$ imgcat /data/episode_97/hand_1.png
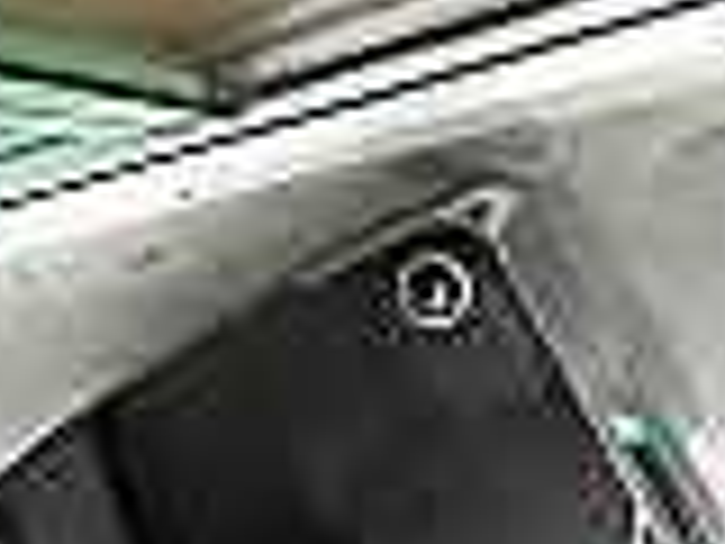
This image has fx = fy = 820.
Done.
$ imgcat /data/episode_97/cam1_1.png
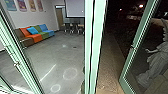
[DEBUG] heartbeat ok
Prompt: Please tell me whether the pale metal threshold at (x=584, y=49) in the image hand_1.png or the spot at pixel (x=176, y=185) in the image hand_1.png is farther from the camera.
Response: the spot at pixel (x=176, y=185) in the image hand_1.png

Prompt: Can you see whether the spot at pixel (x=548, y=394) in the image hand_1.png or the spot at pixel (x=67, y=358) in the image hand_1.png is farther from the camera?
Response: the spot at pixel (x=67, y=358) in the image hand_1.png

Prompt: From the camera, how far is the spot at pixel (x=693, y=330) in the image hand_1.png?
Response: 786 millimeters

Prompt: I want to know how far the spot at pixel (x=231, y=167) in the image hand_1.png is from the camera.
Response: 956 millimeters

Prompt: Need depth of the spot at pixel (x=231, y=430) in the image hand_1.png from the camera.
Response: 710 millimeters

